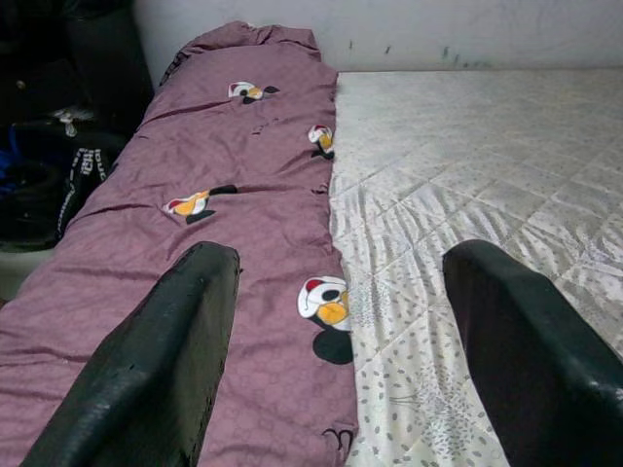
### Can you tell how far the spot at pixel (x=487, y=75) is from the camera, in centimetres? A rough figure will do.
125 centimetres.

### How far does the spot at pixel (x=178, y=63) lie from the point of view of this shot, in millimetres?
1219 millimetres.

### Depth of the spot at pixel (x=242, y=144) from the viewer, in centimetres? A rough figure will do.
86 centimetres.

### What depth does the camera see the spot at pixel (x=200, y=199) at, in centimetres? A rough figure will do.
72 centimetres.

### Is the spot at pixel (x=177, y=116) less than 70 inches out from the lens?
Yes.

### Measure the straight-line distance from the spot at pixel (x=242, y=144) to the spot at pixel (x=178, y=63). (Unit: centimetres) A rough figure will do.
55 centimetres.

